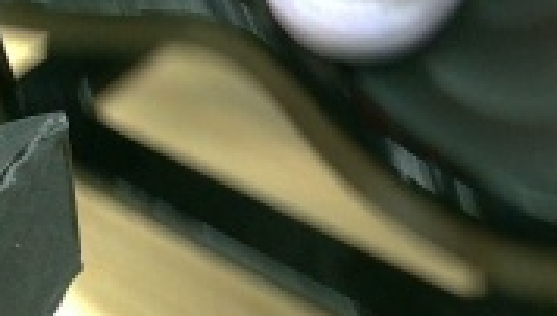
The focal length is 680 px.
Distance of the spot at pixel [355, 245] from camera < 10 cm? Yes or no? no
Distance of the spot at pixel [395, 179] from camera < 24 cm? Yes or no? yes
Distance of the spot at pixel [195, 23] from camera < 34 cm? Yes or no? yes
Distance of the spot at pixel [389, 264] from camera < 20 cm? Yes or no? no
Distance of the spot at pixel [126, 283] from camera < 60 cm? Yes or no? yes
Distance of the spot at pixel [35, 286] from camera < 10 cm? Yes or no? yes
